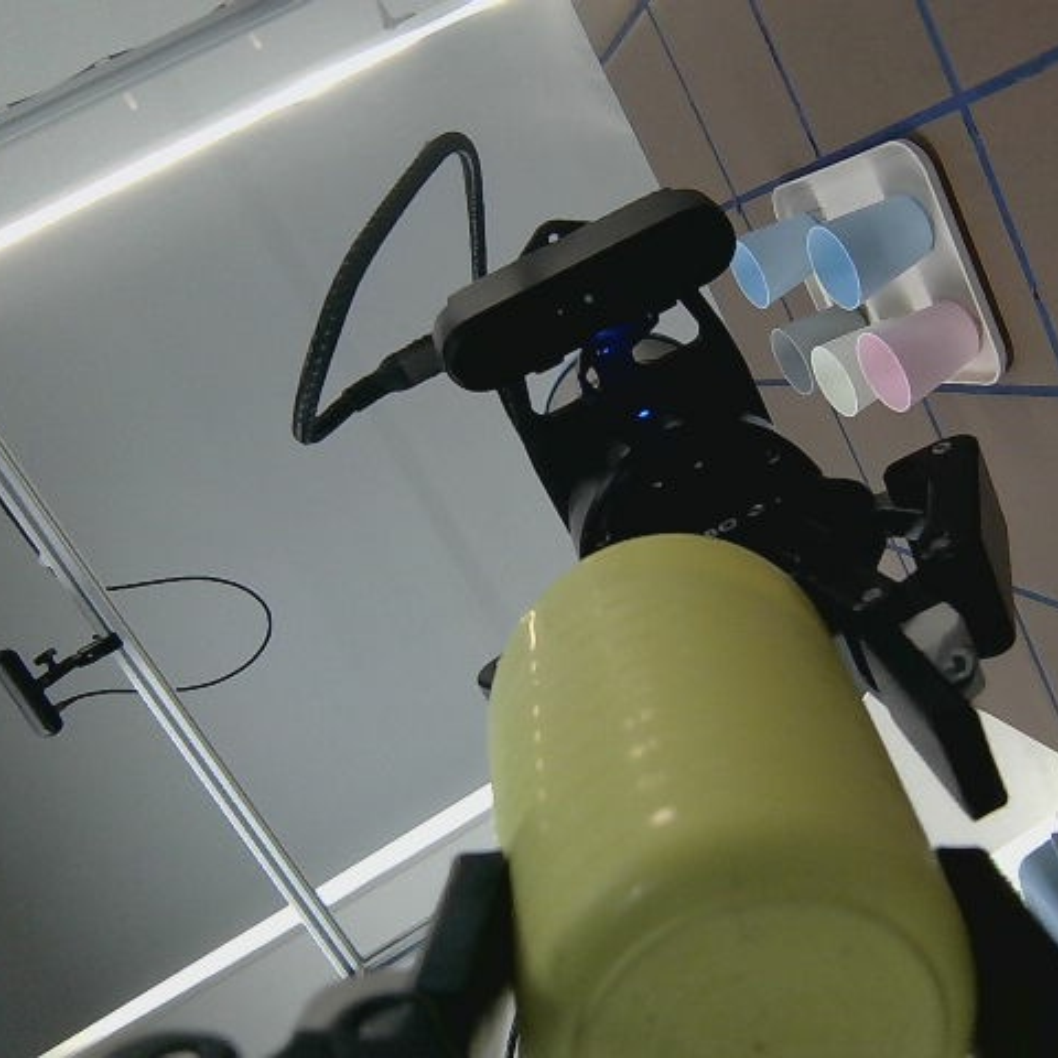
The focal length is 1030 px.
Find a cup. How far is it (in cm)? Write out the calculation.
Location: (865, 247)
Edges: (818, 278), (920, 205)
Apparent size = sqrt((920 - 818)**2 + (278 - 205)**2) = 125 px
Real size ~ 10.1 cm
Distance from the camera = focal length * real size / apparent size = 1030 * 10.1 / 125 = 83.2 cm
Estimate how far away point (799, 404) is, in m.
1.356
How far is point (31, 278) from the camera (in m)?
1.707
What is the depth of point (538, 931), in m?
0.123
